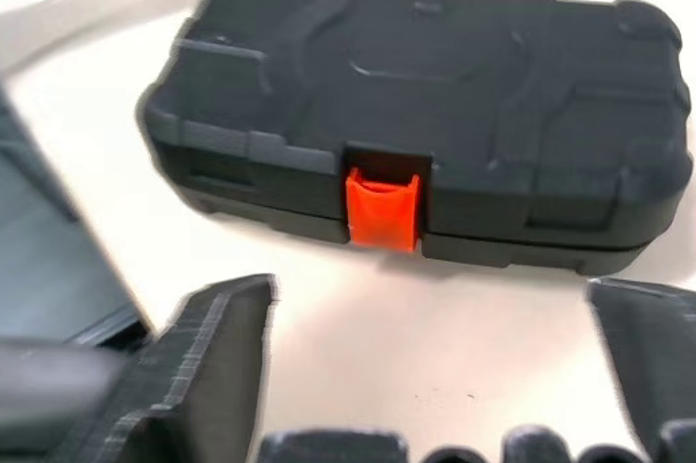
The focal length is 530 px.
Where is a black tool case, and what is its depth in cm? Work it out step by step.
Position in the image: (501, 129)
Edge pixels: (146, 92), (685, 145)
Size in the image = √((685 − 146)² + (145 − 92)²) = 542 px
Physical size ≈ 22.5 cm
Depth = focal length × physical size ÷ size in the image = 530 × 22.5 ÷ 542 = 22.0 cm
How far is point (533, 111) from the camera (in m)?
0.213
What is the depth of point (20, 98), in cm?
32.1
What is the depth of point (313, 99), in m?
0.218
